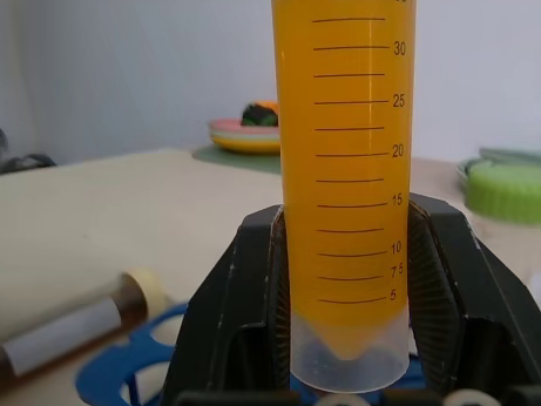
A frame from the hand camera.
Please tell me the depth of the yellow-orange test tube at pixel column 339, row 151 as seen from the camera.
8.7 cm
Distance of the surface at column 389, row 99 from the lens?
8.7 cm
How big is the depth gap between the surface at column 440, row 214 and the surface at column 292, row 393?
2.9 cm
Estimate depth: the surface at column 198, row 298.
7.1 cm
